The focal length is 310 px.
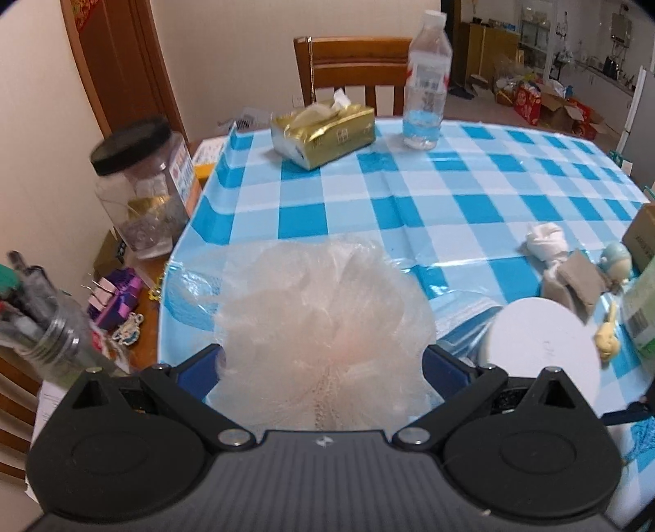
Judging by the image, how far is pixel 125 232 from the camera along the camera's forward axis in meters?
0.277

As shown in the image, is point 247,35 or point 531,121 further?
point 531,121

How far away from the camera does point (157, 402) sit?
0.071m

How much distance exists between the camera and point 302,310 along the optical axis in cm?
12.8

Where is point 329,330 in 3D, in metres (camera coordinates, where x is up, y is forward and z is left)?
(-0.023, 0.124, -0.002)

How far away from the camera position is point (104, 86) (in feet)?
3.812

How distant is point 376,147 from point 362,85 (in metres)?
0.419

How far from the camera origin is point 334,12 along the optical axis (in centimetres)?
126.3

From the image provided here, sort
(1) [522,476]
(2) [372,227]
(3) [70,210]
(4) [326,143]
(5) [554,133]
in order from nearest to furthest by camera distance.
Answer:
1. (1) [522,476]
2. (2) [372,227]
3. (4) [326,143]
4. (5) [554,133]
5. (3) [70,210]

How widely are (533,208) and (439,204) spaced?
0.466 feet

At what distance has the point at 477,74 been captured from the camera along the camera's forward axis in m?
2.639

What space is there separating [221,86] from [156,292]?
5.980 feet

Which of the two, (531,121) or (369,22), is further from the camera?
(531,121)

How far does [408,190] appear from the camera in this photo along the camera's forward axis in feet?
1.177

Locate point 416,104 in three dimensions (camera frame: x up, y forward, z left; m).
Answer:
(0.239, 0.369, -0.129)

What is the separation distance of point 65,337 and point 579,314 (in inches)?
17.17

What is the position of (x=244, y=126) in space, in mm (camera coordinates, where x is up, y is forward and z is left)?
(881, 1623, 477)

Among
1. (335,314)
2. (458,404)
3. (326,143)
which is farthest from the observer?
(326,143)

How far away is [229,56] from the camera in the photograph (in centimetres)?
141.4

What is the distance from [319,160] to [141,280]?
269 mm

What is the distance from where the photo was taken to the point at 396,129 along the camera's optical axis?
18.41 inches

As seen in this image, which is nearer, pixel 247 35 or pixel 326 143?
pixel 326 143

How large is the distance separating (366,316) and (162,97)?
201.3cm
